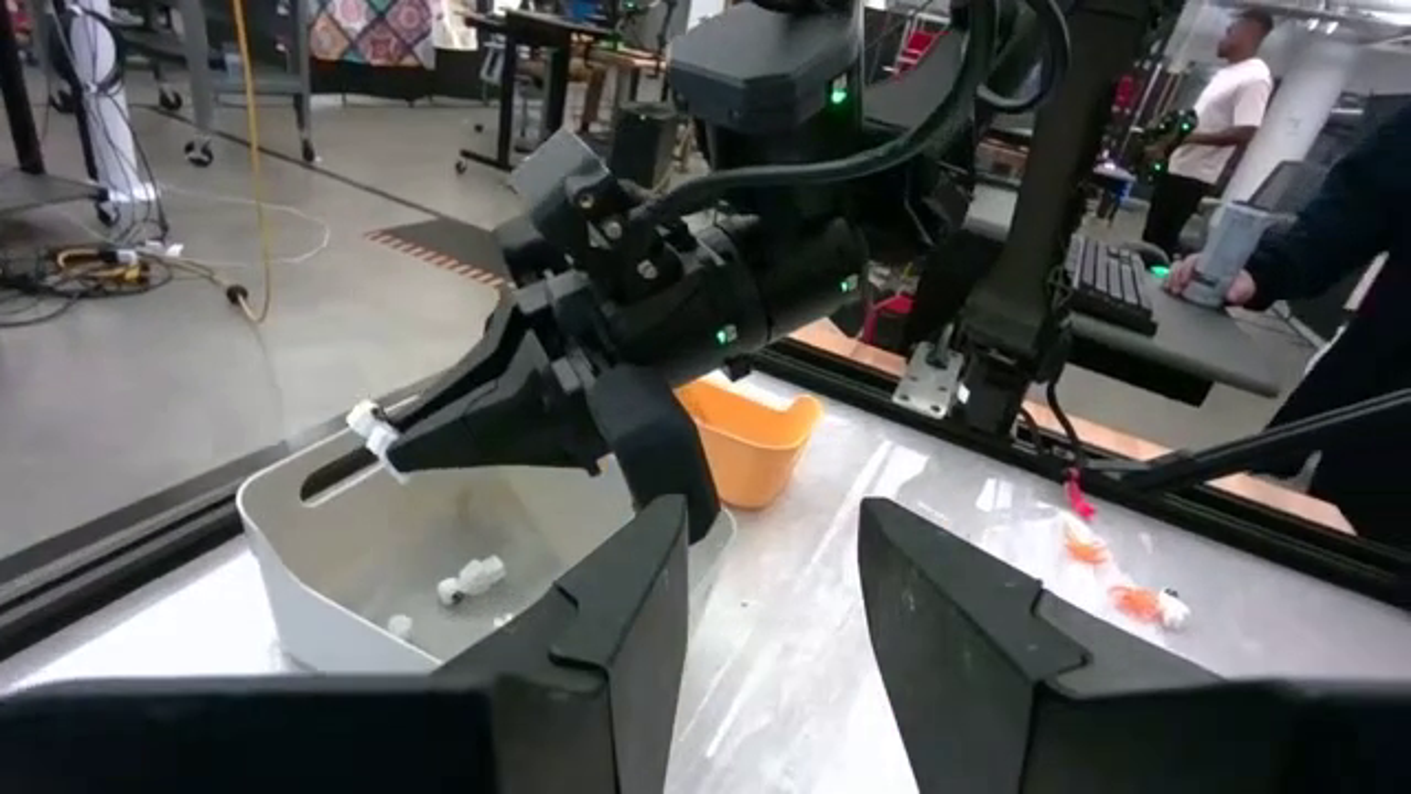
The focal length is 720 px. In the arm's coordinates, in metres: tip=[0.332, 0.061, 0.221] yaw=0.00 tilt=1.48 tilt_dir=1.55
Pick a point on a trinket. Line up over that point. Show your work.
Trinket: at (367, 428)
Going straight down, the gripper lands: below the image
Error right in the image: about -0.126 m
Error up in the image: about 0.154 m
Image right, in the arm's axes = (cos(yaw), sin(yaw)) = (cos(0.00), sin(0.00)) = (1.000, 0.000)
Image up, in the arm's axes = (-sin(yaw), cos(yaw)) = (0.000, 1.000)
Move = error right * image right + error up * image up = -0.126 * (1.000, 0.000) + 0.154 * (0.000, 1.000) = (-0.126, 0.154) m
New position = tip + move = (0.332, 0.061) + (-0.126, 0.154) = (0.206, 0.215) m
Distance to move = sqrt((-0.126)^2 + 0.154^2) = 0.199 m
Already lined up (within 0.02 m)? 0.199 >= 0.02, so no
